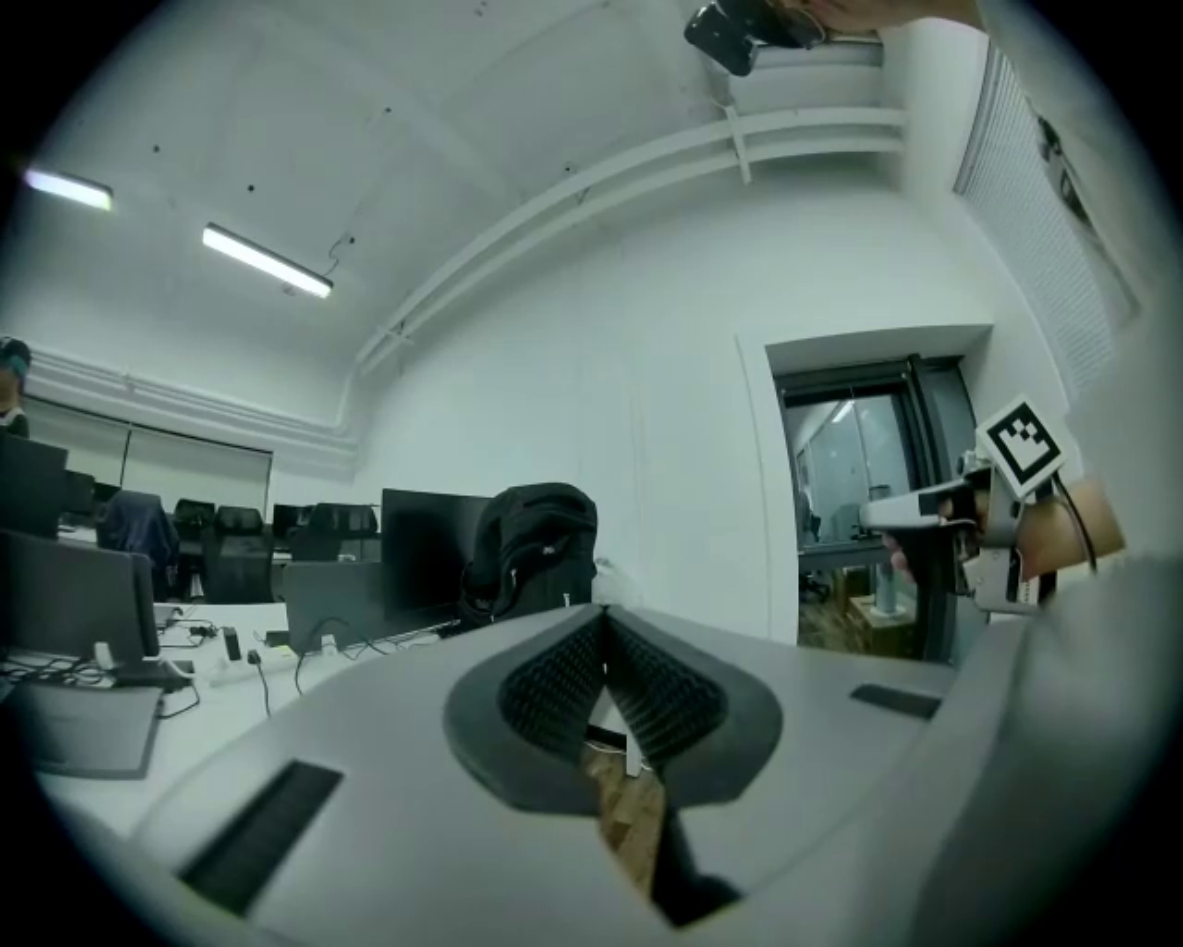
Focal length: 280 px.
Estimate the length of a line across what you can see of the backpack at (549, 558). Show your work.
Real size ≈ 29.1 cm
Opposite edges: (471, 553), (593, 562)
Size in the image = √((593 - 471)² + (562 - 553)²) = 122 px
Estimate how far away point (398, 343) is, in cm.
222.2
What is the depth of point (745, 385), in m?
1.03
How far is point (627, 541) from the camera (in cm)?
116.8
